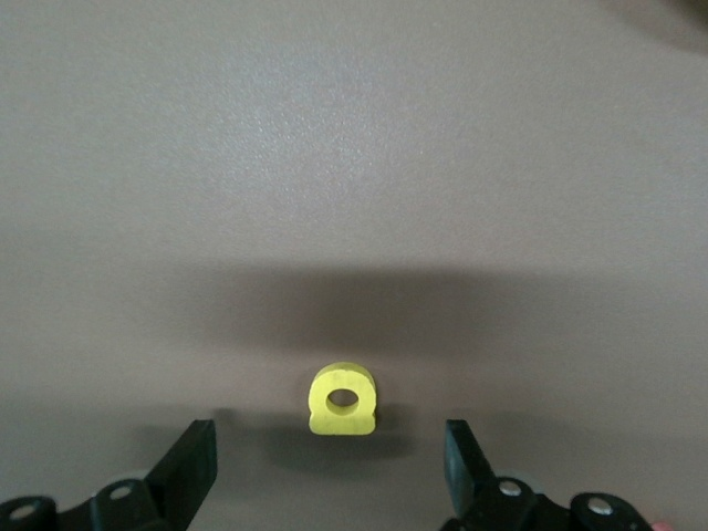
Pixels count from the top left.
Find the distance between pixel (345, 152) and pixel (628, 433). (in centimeters) Answer: Approximately 15.2 centimetres.
Checking: how far is pixel (345, 152) from my camera right now, in centimeters? Answer: Approximately 14.9 centimetres.
How far is pixel (247, 25) from me, looking through this camera, in centimeters? Answer: Approximately 14.4 centimetres.
What depth would a depth sensor at the camera report for pixel (570, 123), in centimeters? Answer: Approximately 14.9 centimetres.
I'm checking: pixel (628, 433) further than 11 centimetres from the camera? Answer: Yes.
How far away from the viewer does pixel (399, 156) sit, in centimeters? Answer: Approximately 15.0 centimetres.
